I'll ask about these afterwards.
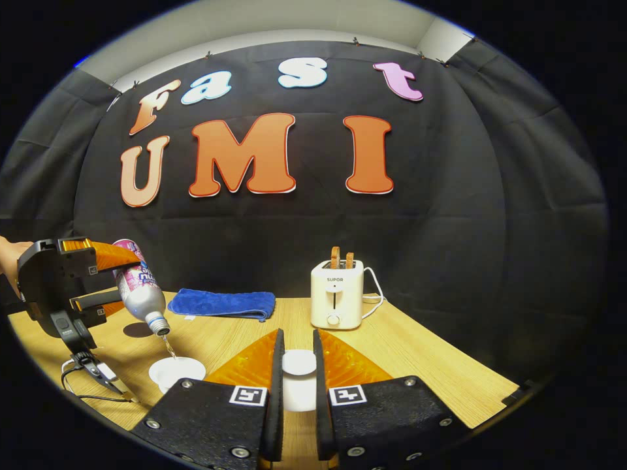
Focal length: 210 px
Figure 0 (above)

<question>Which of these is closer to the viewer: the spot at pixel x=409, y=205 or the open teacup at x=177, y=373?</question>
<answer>open teacup at x=177, y=373</answer>
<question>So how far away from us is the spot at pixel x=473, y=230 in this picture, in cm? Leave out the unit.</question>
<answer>52</answer>
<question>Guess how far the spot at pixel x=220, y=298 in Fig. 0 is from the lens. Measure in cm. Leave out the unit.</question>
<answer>60</answer>
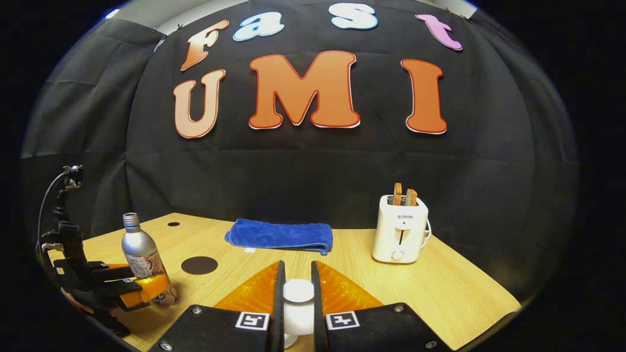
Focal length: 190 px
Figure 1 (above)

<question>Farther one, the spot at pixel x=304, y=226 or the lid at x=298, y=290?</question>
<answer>spot at pixel x=304, y=226</answer>
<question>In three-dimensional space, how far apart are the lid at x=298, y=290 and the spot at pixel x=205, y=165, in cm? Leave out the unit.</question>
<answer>72</answer>
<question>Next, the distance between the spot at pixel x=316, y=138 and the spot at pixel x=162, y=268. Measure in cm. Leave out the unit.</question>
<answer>56</answer>
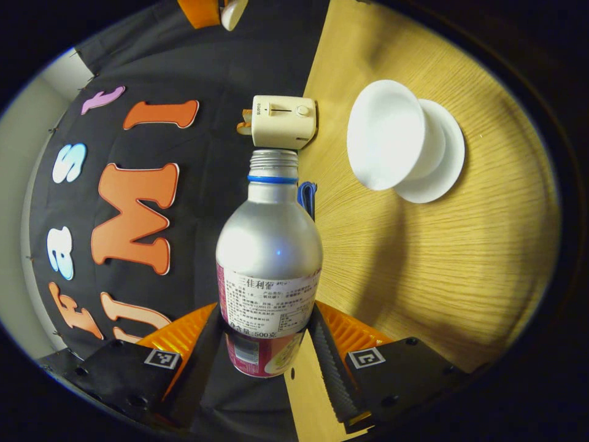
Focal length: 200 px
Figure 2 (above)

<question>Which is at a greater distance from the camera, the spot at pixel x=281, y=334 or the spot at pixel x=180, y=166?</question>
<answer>spot at pixel x=180, y=166</answer>
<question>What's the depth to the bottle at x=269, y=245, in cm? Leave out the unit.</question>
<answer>9</answer>
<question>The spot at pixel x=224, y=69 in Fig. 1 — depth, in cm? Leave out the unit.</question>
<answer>60</answer>
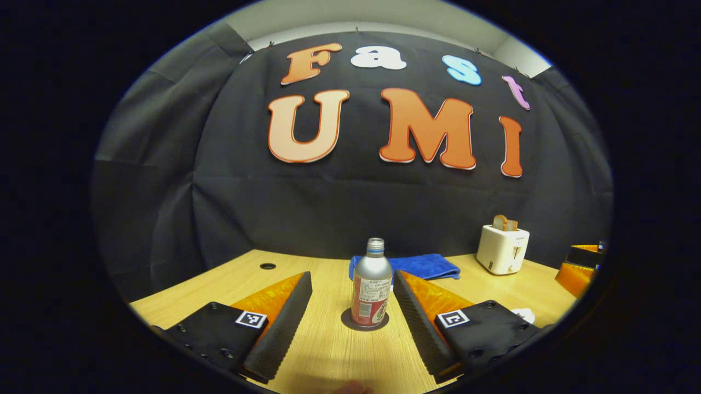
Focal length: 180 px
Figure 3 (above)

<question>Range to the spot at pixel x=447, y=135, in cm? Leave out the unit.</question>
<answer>50</answer>
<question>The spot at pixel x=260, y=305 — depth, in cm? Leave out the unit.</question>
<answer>7</answer>
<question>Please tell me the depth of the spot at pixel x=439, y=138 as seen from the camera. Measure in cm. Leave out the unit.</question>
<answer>50</answer>
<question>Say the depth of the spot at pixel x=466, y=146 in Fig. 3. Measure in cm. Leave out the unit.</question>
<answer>49</answer>
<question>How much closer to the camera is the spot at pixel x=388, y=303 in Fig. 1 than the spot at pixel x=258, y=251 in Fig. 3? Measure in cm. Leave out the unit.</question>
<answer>32</answer>
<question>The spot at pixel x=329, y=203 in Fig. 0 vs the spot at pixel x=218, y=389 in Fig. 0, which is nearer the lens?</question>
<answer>spot at pixel x=218, y=389 in Fig. 0</answer>
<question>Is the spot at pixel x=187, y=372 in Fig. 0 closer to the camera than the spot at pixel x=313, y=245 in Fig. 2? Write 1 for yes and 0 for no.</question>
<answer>0</answer>
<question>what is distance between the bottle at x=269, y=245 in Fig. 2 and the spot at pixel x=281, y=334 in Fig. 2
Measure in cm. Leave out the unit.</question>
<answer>6</answer>
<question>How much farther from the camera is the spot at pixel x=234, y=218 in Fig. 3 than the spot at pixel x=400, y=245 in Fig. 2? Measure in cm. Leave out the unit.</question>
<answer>38</answer>
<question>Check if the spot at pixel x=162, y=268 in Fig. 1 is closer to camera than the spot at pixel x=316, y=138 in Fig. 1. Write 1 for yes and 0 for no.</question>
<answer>1</answer>
